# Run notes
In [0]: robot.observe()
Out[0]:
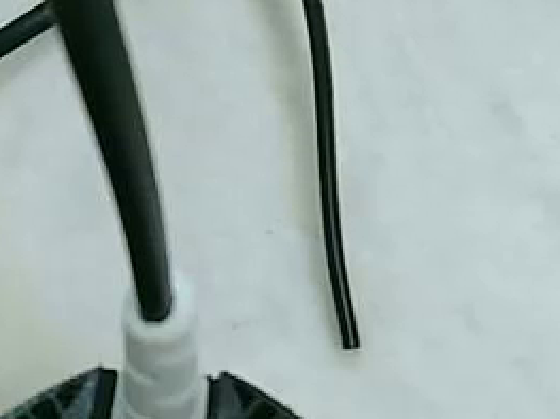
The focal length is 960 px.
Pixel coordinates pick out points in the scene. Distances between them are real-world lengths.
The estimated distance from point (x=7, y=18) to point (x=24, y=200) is forty-four millimetres.
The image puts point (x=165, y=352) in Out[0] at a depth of one hundred eleven millimetres.
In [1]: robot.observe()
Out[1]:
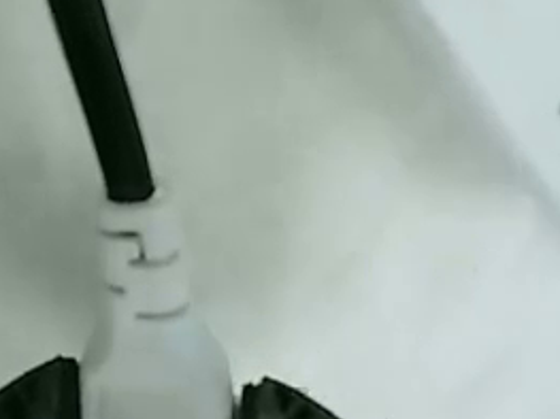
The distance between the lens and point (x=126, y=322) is one hundred fifteen millimetres.
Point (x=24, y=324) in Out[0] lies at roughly one hundred ninety-three millimetres from the camera.
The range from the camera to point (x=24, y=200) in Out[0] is two hundred one millimetres.
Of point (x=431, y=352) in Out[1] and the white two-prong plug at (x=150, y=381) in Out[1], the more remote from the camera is point (x=431, y=352) in Out[1].
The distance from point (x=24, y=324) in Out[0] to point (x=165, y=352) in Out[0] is ninety-one millimetres.
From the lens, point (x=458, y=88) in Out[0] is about one hundred ninety-two millimetres away.
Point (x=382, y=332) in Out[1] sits one hundred forty millimetres from the camera.
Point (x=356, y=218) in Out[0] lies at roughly one hundred eighty-eight millimetres from the camera.
